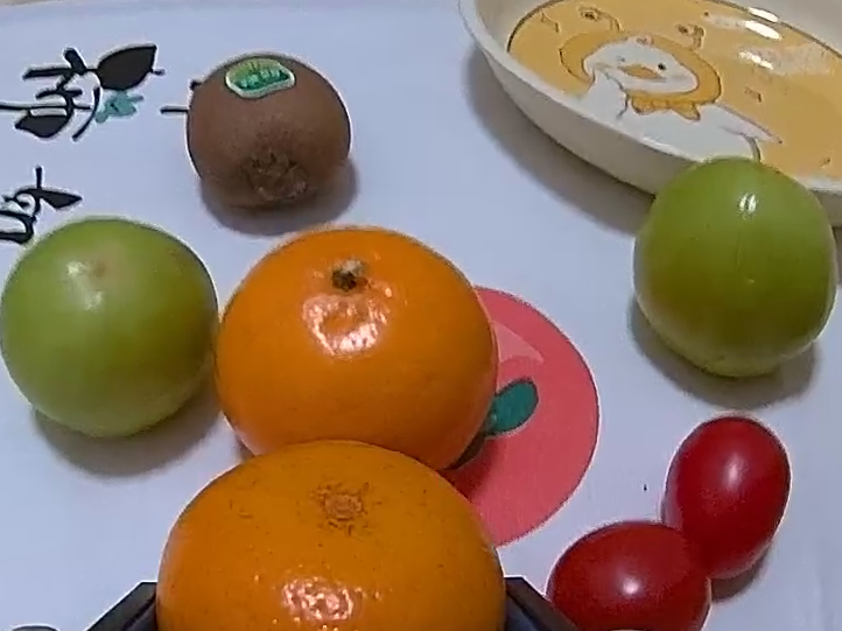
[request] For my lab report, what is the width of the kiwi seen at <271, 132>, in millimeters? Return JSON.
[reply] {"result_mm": 48}
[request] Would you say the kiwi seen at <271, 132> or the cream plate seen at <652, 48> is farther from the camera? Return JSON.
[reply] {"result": "cream plate"}
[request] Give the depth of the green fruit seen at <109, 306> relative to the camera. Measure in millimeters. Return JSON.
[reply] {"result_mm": 184}
